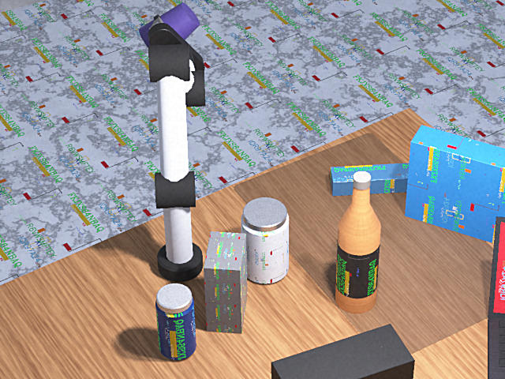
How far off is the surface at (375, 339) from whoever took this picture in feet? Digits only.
7.9
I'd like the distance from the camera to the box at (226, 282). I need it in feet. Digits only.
7.9
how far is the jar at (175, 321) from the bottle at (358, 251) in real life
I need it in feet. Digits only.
1.1
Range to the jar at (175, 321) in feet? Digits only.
7.8
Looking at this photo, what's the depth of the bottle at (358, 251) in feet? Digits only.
8.0
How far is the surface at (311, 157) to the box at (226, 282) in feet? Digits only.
1.8
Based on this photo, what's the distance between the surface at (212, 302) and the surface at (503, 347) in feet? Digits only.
1.7
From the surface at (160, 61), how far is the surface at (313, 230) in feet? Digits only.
1.6
